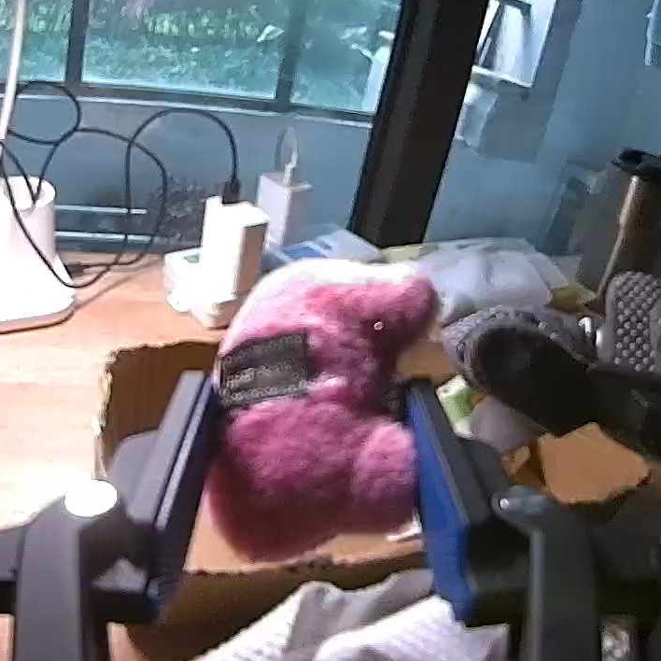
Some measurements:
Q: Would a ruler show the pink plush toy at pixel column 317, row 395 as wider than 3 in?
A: no
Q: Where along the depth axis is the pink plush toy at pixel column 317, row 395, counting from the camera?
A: 0.110 m
